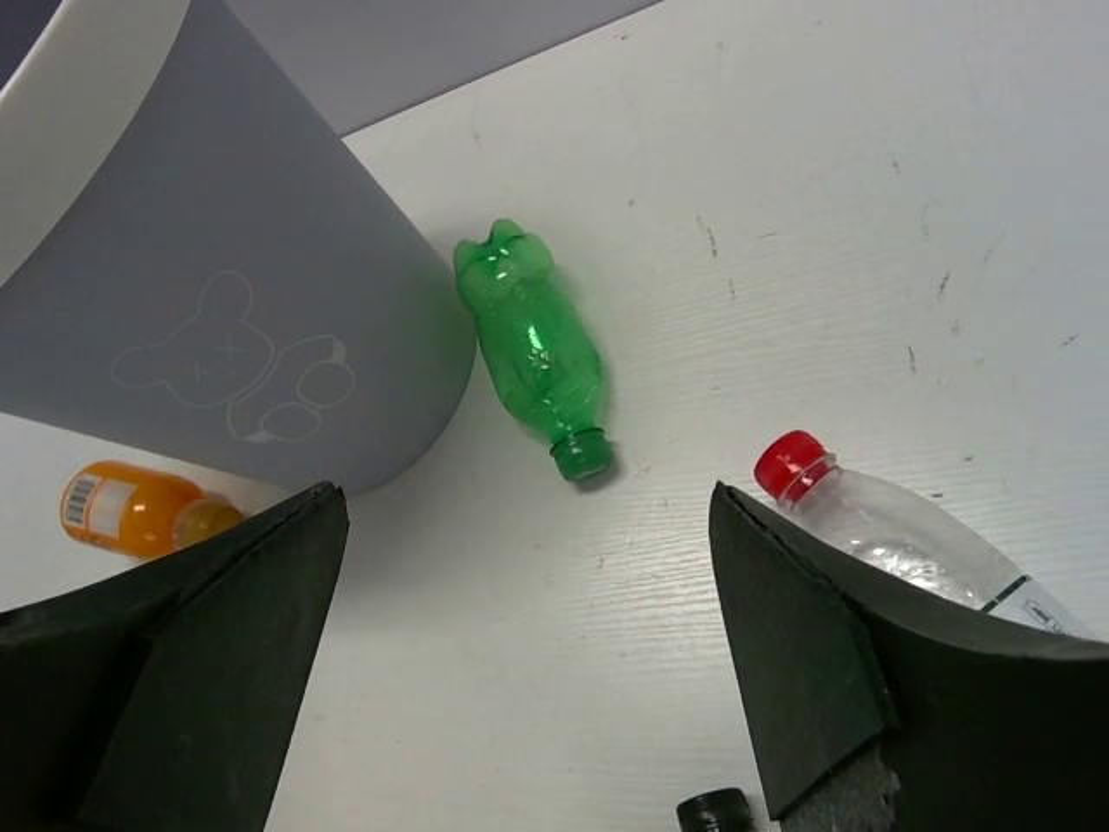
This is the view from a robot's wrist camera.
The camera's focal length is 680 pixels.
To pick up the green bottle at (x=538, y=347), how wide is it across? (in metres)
0.062 m
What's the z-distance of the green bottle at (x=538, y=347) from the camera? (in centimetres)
38.5 cm
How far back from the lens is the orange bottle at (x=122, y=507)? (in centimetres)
46.1 cm
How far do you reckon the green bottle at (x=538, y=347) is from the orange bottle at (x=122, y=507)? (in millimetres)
314 mm
